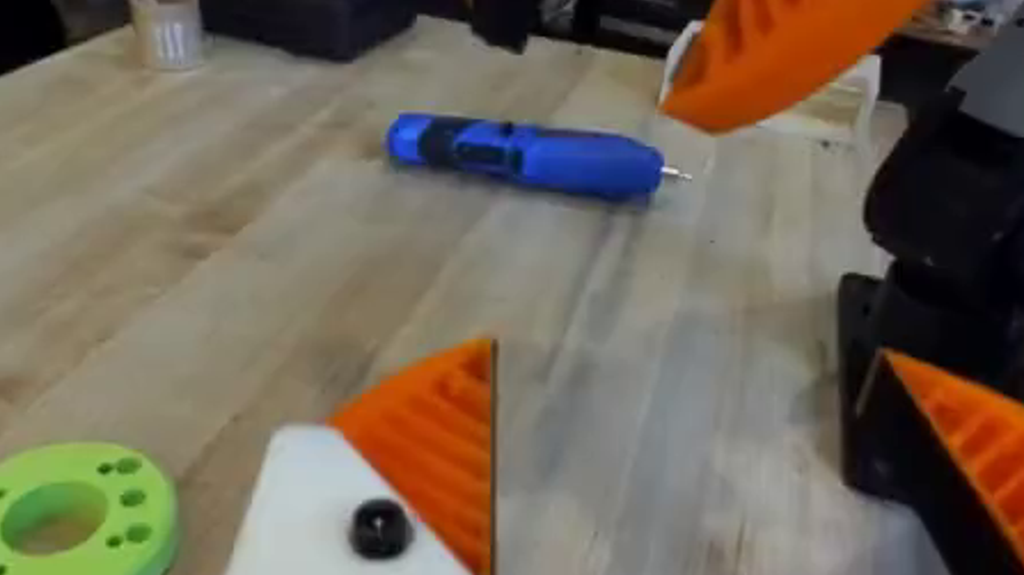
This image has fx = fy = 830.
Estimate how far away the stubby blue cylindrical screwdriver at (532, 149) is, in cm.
59.5
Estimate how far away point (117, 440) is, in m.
0.387
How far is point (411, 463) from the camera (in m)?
0.153
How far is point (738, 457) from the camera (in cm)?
41.2
